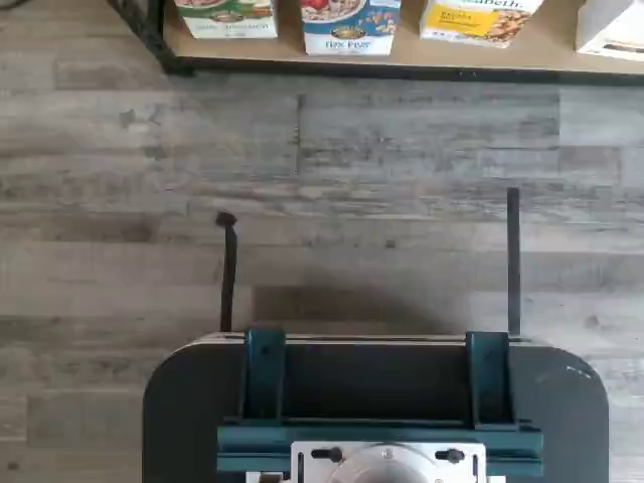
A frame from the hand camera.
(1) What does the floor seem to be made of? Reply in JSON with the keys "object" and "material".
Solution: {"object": "floor", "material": "wood or wood-look planks"}
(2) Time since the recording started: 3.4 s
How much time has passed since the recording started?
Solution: 3.4 s
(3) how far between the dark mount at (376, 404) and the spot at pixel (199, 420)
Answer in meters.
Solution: 0.190
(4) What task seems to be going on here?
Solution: Possibly picking or stocking boxes on a shelf
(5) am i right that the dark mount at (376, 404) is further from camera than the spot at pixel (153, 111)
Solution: Nope
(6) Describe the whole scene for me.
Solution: The camera looks down at a floor of weathered grey planks. Along the top edge is a shelf with a dark frame, holding several printed food boxes that are partly cut off by the photo's edge. At the bottom is a dark piece of equipment with rounded corners, teal brackets and a silver metal plate, and two thin dark strips reach up from it.
